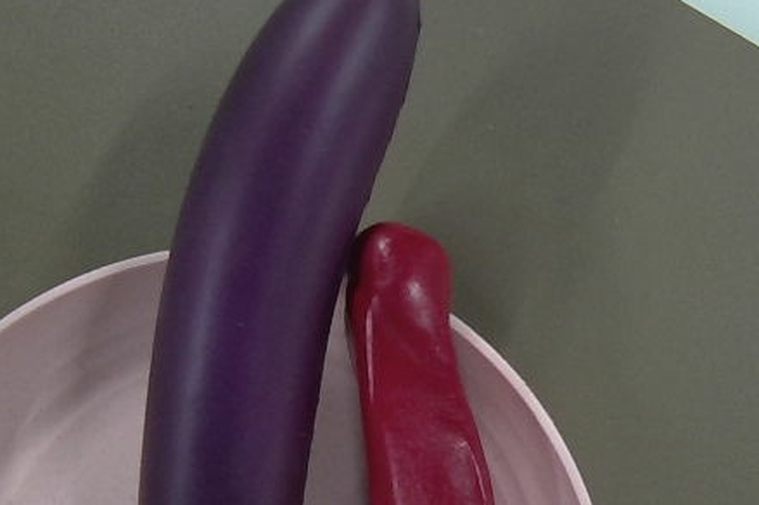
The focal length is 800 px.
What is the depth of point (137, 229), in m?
0.246
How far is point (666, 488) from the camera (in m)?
0.236
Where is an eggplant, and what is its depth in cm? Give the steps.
Position in the image: (286, 170)
Endpoints: (161, 300), (327, 335)
Apparent size = √((327 - 161)² + (335 - 300)²) = 170 px
Actual size ≈ 3.8 cm
Distance = focal length · actual size / apparent size = 800 · 3.8 / 170 = 17.9 cm
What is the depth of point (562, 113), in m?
0.256
